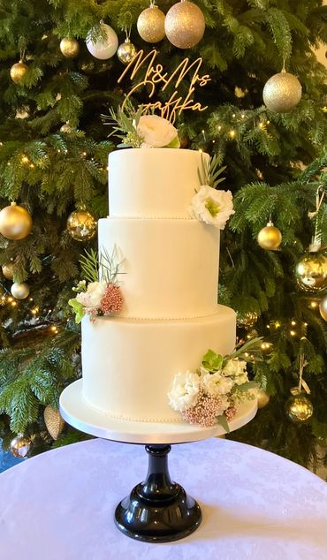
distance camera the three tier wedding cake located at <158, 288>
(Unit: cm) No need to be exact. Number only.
103
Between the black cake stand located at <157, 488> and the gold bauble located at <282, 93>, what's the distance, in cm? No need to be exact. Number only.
72
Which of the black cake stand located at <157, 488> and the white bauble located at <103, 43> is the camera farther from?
white bauble
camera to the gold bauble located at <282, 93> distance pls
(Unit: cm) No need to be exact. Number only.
120
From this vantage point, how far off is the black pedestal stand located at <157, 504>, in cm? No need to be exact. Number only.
108
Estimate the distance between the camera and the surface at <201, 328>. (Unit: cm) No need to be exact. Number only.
102
